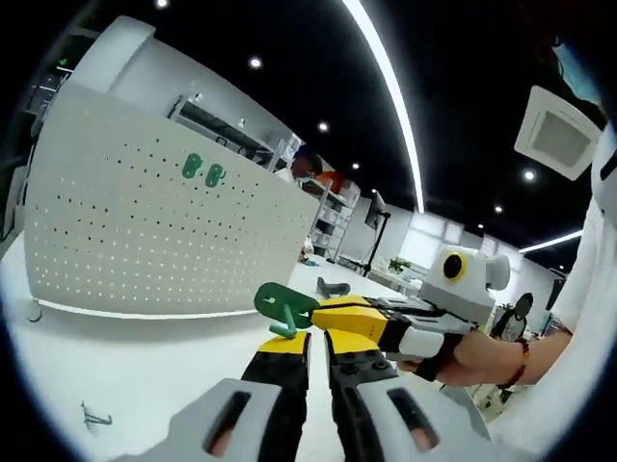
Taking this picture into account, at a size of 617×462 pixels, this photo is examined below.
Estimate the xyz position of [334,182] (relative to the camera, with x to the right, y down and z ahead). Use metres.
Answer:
(0.513, -1.343, 4.945)

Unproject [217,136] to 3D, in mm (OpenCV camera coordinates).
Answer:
(-1355, -1412, 2394)

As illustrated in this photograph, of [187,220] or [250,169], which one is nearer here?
[187,220]

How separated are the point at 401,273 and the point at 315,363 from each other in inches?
143.18

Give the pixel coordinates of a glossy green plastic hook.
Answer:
[284, 306]

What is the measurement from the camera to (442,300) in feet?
0.522

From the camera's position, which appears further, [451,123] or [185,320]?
[451,123]

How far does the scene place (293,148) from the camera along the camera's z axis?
2964 mm

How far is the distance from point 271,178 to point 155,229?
27.1 centimetres

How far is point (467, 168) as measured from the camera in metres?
2.742

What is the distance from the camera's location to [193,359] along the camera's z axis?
0.266 metres

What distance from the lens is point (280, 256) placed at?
0.557 m

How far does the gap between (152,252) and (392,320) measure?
373 mm

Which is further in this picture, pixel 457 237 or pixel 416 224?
pixel 416 224

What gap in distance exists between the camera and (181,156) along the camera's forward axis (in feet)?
0.881

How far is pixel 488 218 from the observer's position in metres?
3.830

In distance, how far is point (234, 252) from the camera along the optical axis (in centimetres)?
43.1

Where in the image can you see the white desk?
[124, 371]

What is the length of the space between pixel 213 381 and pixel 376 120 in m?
3.525
